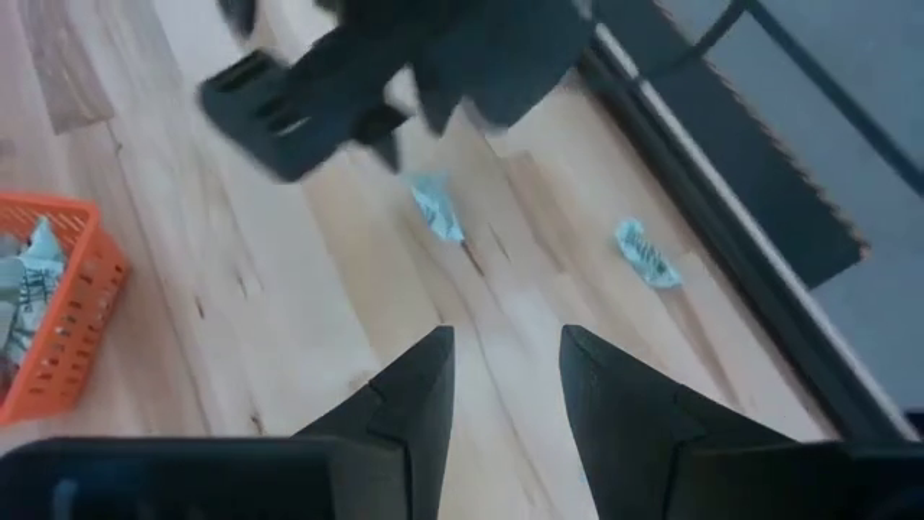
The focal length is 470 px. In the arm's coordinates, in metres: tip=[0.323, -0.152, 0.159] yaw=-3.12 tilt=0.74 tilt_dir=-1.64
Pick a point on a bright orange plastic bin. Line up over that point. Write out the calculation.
Bright orange plastic bin: pixel (55, 367)
Where the gripper would land: (455, 406)
Offset right in the picture ≈ -0.198 m
Offset up in the picture ≈ 0.013 m
Picture right, in the arm's axes = (cos(yaw), sin(yaw)) = (cos(-3.12), sin(-3.12)) = (-1.000, -0.022)
Picture up, in the arm's axes = (-sin(yaw), cos(yaw)) = (0.022, -1.000)
Move = offset right × picture right + offset up × picture up = -0.198 × (-1.000, -0.022) + 0.013 × (0.022, -1.000) = (0.198, -0.009) m
Target = tip + move = (0.323, -0.152) + (0.198, -0.009) = (0.521, -0.161) m
Length of the move = √(0.198² + (-0.009)²) = 0.198 m
Lined up already (within 0.02 m)? 0.198 ≥ 0.02, so no
